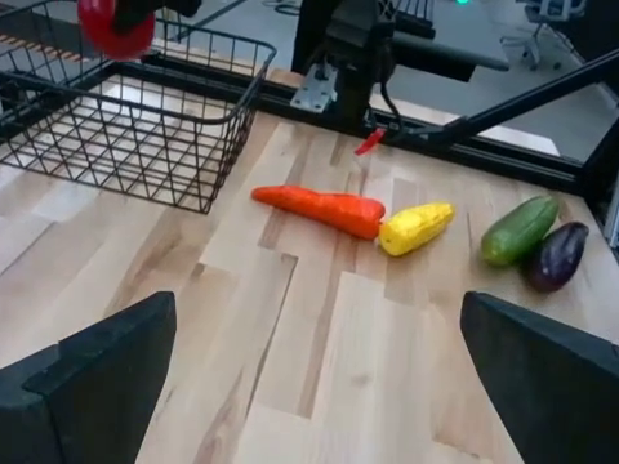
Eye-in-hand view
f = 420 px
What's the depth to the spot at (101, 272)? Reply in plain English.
The estimated depth of the spot at (101, 272) from the camera is 34.8 cm.
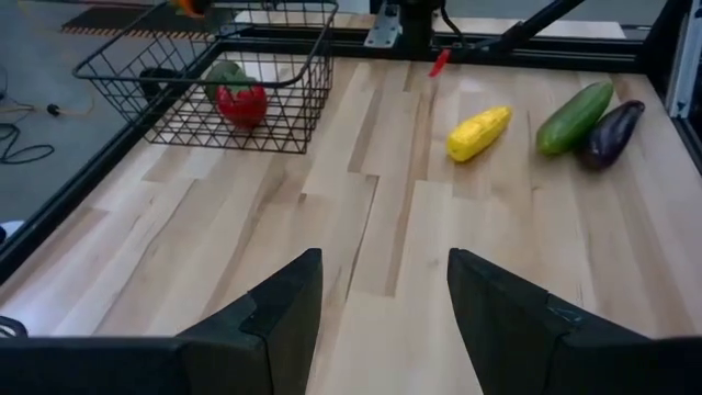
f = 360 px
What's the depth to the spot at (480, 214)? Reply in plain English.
The estimated depth of the spot at (480, 214) from the camera is 38.9 cm.
